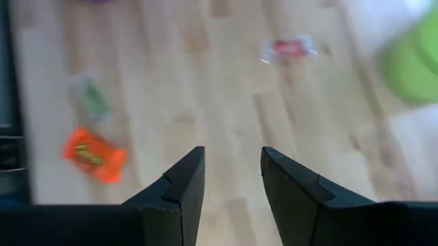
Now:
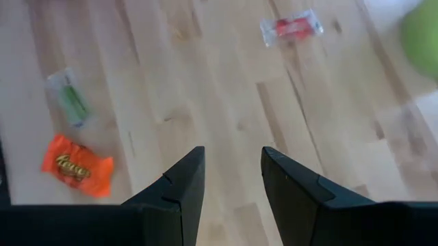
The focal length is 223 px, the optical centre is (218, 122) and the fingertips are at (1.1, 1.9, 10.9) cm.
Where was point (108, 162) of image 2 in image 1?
[120, 153]
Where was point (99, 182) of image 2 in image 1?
[111, 170]
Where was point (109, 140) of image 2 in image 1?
[123, 134]
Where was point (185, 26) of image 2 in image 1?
[195, 41]
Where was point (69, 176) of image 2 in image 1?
[85, 163]
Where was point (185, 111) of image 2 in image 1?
[190, 115]
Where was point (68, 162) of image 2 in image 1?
[85, 151]
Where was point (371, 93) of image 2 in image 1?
[352, 111]
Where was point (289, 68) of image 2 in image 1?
[282, 84]
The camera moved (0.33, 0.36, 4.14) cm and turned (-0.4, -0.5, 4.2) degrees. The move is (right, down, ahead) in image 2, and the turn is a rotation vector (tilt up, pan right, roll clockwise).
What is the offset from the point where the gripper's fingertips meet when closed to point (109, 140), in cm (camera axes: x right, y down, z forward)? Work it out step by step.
In image 1: (123, 134)
Lens distortion: small
With the camera's turn undone = (123, 134) rotated by (0.4, 0.5, -4.2) degrees = (126, 139)
Disparity in x = 126 - 109 = 17 px
Pixels from centre = 126 - 218 = -92 px
Depth = (focal length * move right - pixels from centre * move ahead) / disparity = (223 * 0.33 - (-92) * 4.14) / 17 = (73.59 - (-380.88)) / 17 = 454.47 / 17 = 26.7 cm
Right of the camera = (x - centre x) * depth / focal length = (109 - 218) * 26.7 / 223 = -13.1 cm
Down from the camera = (y - centre y) * depth / focal length = (140 - 122) * 26.7 / 223 = 2.2 cm
From the fingertips = (right, down, depth) - fingertips = (-13.1, 2.2, 26.7) - (1.1, 1.9, 10.9) = (-14.2, 0.3, 15.8) cm
Between the fingers? no
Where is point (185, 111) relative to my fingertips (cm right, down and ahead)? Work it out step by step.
In image 1: (190, 115)
Lens distortion: small
With the camera's turn undone = (190, 115) rotated by (0.4, 0.5, -4.2) degrees = (191, 115)
Disparity in x = 191 - 185 = 6 px, too small to triangulate
Depth ~ 27.3 cm
Right of the camera = (x - centre x) * depth / focal length = (185 - 218) * 27.3 / 223 = -4.0 cm
Down from the camera = (y - centre y) * depth / focal length = (111 - 122) * 27.3 / 223 = -1.3 cm
From the fingertips = (right, down, depth) - fingertips = (-4.0, -1.3, 27.3) - (1.1, 1.9, 10.9) = (-5.1, -3.2, 16.4) cm
Between the fingers? no
